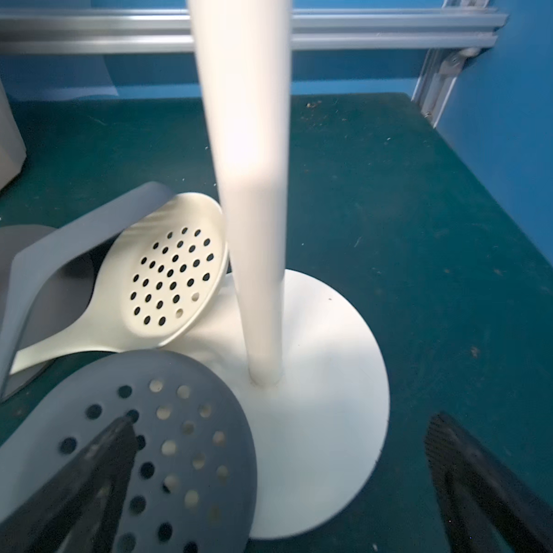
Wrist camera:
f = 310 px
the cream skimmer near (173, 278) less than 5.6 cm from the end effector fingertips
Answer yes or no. No.
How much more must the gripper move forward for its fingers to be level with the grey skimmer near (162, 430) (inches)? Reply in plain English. Counting only the direction the gripper points, the grey skimmer near (162, 430) is ahead of the jaw tips by 0.9 in.
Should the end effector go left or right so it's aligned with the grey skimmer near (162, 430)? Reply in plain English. In the photo, the grey skimmer near (162, 430) is found to the left of the gripper.
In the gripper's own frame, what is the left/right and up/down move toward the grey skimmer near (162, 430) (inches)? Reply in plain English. To line the gripper up with the grey skimmer near (162, 430) in its own frame, it should move 1.8 in left and 1.2 in down.
